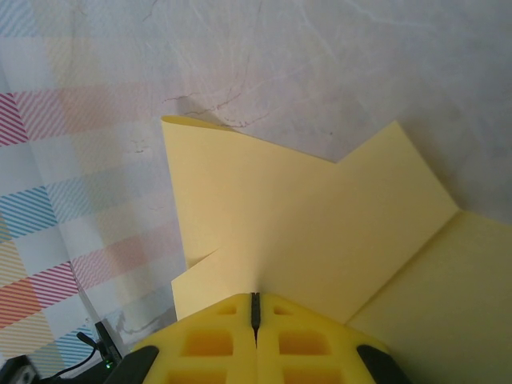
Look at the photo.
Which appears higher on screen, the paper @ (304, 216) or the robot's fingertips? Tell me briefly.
The paper @ (304, 216) is higher in the photo.
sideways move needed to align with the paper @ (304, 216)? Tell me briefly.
1.0 centimeters to the right, roughly.
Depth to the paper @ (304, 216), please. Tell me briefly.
Around 6.8 centimeters.
